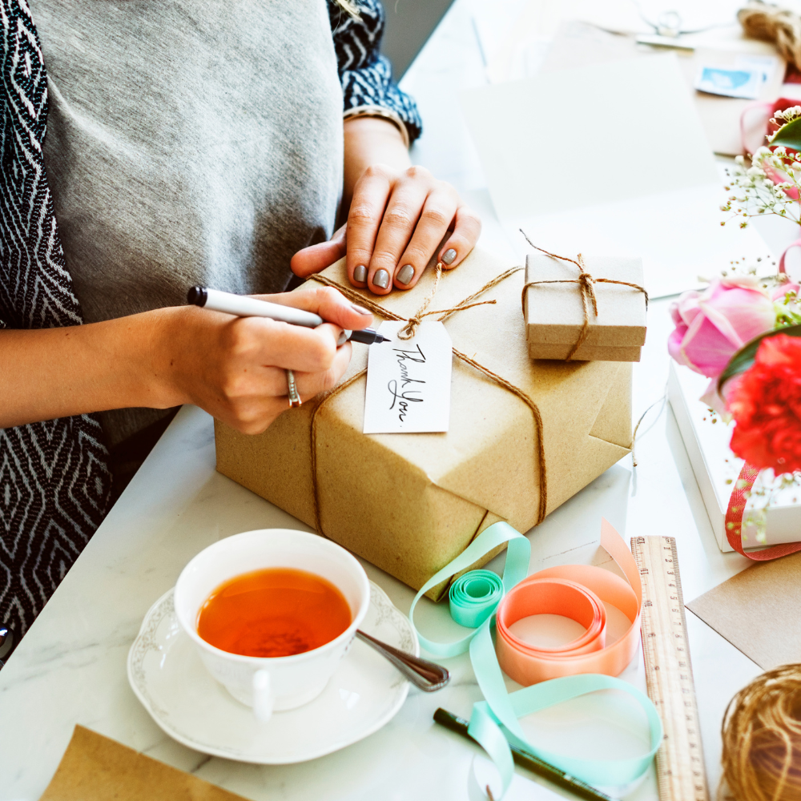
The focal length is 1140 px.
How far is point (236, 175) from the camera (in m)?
0.83
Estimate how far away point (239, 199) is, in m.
0.83
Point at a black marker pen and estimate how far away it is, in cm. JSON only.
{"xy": [271, 312], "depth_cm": 67.3}
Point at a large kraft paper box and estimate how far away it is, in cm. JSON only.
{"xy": [452, 466], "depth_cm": 65.8}
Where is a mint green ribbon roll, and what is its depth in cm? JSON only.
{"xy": [490, 676], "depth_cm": 64.5}
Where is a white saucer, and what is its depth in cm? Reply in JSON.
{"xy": [287, 730], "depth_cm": 61.0}
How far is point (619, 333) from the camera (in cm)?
68.9
